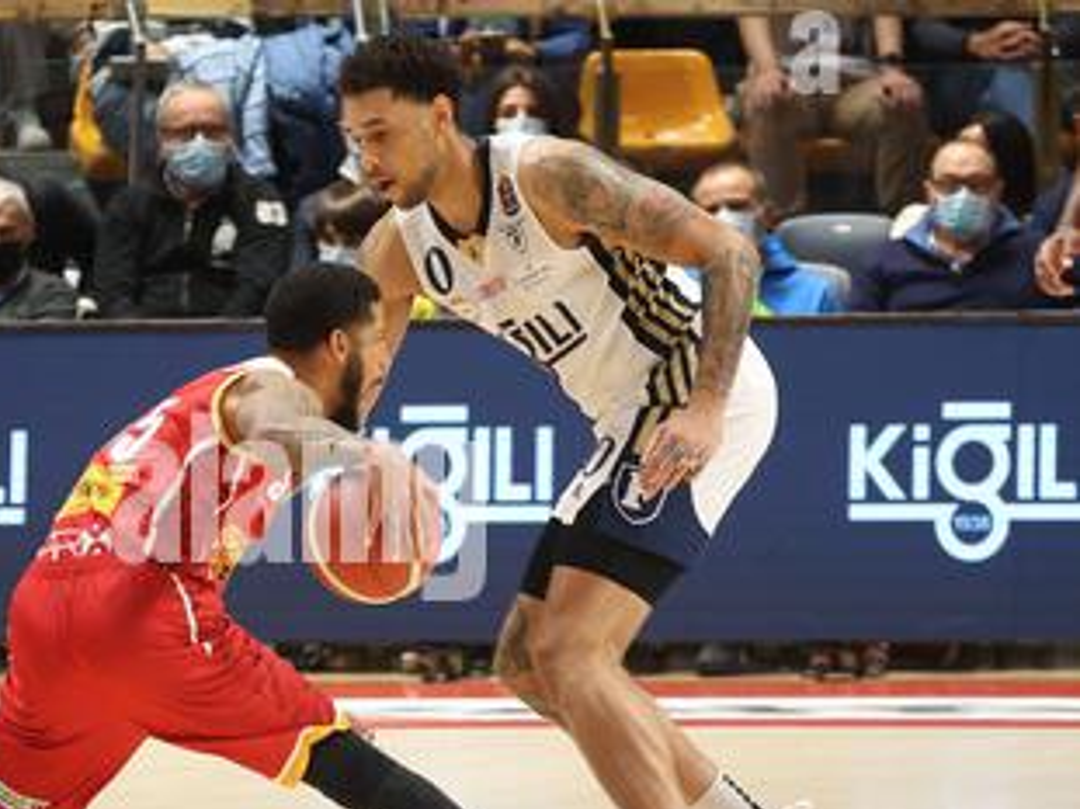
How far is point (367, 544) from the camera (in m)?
7.398
